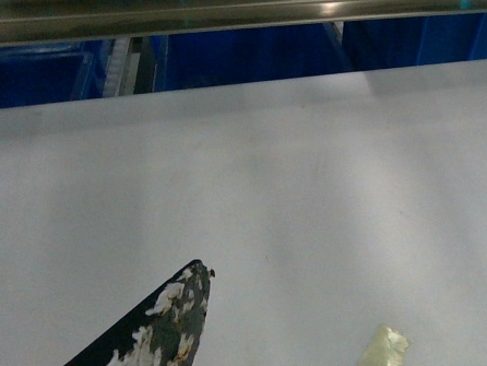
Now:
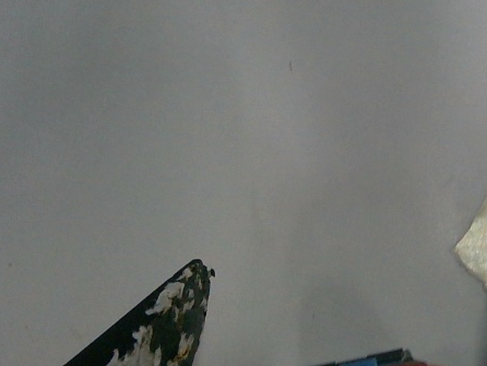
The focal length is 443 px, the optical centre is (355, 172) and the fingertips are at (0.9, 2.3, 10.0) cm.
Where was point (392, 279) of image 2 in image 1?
out of view
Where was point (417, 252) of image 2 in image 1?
[337, 365]
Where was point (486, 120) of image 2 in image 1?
[377, 284]
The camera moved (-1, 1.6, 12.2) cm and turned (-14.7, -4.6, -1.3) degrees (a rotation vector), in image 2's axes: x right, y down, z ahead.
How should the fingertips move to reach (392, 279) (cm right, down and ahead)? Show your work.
Match in image 1: out of view, so can't triangulate
Depth by eye: about 12.7 cm
Right of the camera = (x - centre x) * depth / focal length = (392 - 355) * 12.7 / 443 = 1.1 cm
Down from the camera = (y - centre y) * depth / focal length = (279 - 172) * 12.7 / 443 = 3.1 cm
From the fingertips = (right, down, depth) - fingertips = (1.1, 3.1, 12.7) - (0.9, 2.3, 10.0) = (0.2, 0.8, 2.7) cm
Between the fingers? no
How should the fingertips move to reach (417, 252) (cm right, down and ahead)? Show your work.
Match in image 1: (337, 365)
Lens distortion: small
Without the rotation = (337, 365) rotated by (14.7, 4.6, 1.3) degrees = (370, 241)
Shift in x = 370 - 417 = -47 px
Pixels from centre = 370 - 355 = 15 px
Depth = (focal length * move right - pixels from centre * move ahead) / shift = (443 * (-1) - 15 * 12.2) / (-47) = (-443 - 183) / (-47) = -626 / (-47) = 13.3 cm
Right of the camera = (x - centre x) * depth / focal length = (417 - 355) * 13.3 / 443 = 1.9 cm
Down from the camera = (y - centre y) * depth / focal length = (252 - 172) * 13.3 / 443 = 2.4 cm
From the fingertips = (right, down, depth) - fingertips = (1.9, 2.4, 13.3) - (0.9, 2.3, 10.0) = (1.0, 0.1, 3.3) cm
Between the fingers? no
